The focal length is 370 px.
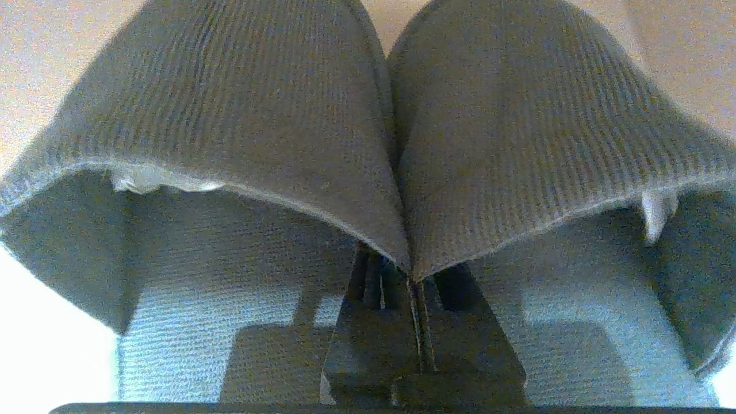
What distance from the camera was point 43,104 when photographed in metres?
0.19

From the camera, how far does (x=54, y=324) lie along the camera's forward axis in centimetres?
15.7

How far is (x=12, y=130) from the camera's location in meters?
0.18

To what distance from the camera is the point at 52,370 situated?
152mm

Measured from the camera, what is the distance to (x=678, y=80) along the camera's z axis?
227 mm

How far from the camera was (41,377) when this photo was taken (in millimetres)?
151

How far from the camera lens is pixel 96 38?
194 mm
